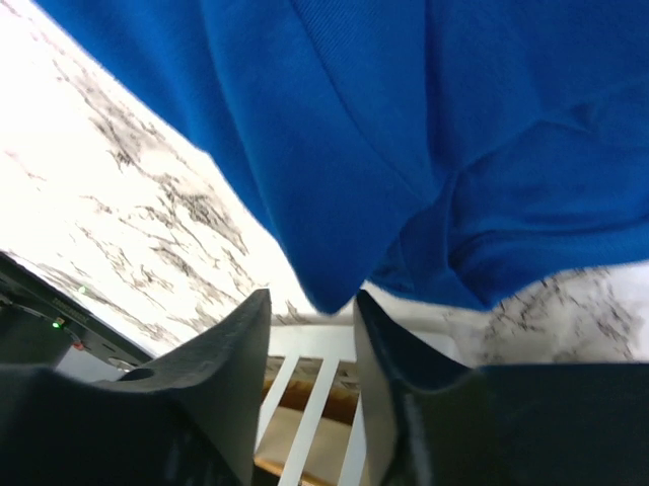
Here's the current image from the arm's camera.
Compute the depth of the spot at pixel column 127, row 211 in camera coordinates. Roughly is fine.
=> ~19 centimetres
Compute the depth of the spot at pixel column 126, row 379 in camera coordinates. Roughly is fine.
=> ~7 centimetres
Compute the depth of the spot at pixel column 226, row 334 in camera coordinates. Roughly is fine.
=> ~10 centimetres
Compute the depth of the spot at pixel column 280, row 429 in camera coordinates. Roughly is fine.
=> ~17 centimetres
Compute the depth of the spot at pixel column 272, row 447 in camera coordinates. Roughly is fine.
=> ~17 centimetres
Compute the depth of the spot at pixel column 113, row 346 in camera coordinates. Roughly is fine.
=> ~38 centimetres
